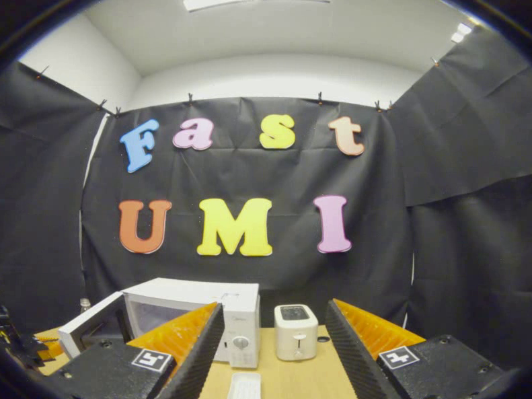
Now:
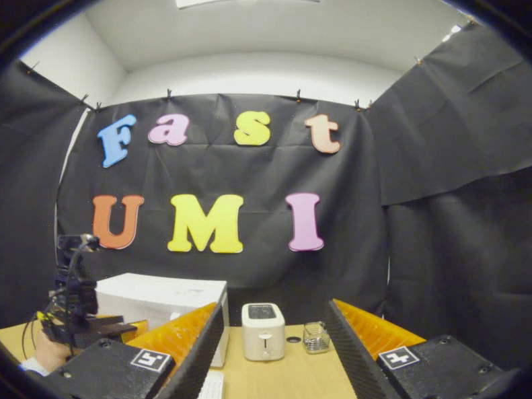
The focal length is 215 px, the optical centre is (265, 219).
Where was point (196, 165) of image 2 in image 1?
[223, 169]
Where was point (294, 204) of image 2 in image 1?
[322, 207]
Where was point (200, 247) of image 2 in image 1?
[229, 251]
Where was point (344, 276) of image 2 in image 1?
[371, 276]
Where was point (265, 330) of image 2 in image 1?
[299, 330]
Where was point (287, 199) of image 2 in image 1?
[315, 202]
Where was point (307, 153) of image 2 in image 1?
[332, 156]
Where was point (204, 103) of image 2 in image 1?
[227, 107]
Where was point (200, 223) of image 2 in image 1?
[229, 226]
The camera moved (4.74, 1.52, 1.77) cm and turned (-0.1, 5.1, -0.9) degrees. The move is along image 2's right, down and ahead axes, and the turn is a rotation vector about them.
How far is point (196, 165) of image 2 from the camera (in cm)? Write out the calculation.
Match in image 1: (223, 169)
Lens distortion: too large to triangulate
Depth ~ 102.0 cm
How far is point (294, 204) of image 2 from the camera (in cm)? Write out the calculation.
Match in image 1: (322, 207)
Lens distortion: small
Corrected for the turn = (322, 207) rotated by (0.1, -5.1, 0.9) degrees = (302, 208)
Shift in x = 302 - 294 = 8 px, too small to triangulate
Depth ~ 102.6 cm
